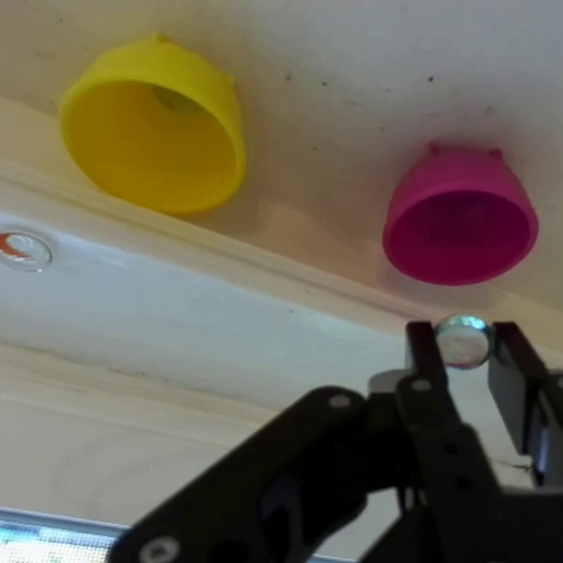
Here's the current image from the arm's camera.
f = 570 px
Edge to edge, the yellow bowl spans 0.058 m.
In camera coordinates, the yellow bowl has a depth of 0.203 m.
